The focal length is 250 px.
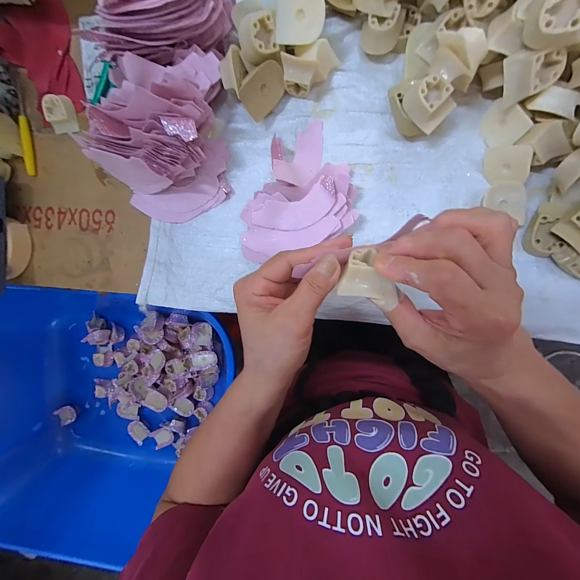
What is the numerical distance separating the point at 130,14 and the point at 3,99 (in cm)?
24.9

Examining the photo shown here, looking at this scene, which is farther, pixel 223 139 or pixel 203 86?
pixel 223 139

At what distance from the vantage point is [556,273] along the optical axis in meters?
0.293

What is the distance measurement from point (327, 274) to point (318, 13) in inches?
10.85

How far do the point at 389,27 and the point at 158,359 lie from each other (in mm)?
641

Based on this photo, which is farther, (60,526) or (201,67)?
(60,526)

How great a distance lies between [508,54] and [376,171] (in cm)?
14.3

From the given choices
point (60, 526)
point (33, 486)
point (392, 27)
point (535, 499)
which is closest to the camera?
point (535, 499)

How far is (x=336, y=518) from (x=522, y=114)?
0.396 meters

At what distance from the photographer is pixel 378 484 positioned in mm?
178

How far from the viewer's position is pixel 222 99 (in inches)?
12.70

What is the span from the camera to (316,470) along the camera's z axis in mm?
184

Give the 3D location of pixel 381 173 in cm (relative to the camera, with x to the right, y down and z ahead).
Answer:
(11.4, -14.5, 31.4)

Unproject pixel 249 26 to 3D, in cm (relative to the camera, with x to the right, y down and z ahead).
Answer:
(-4.2, -27.3, 26.1)

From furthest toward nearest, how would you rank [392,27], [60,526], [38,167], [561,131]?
[60,526] > [38,167] > [392,27] > [561,131]

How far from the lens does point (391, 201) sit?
314mm

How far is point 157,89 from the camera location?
251mm

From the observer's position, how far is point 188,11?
9.81 inches

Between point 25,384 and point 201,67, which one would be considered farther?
point 25,384

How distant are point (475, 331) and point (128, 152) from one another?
37.1cm

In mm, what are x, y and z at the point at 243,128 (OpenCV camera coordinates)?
(-60, -209, 326)

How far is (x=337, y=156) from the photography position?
319 millimetres

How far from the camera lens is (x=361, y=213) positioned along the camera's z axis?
320 millimetres
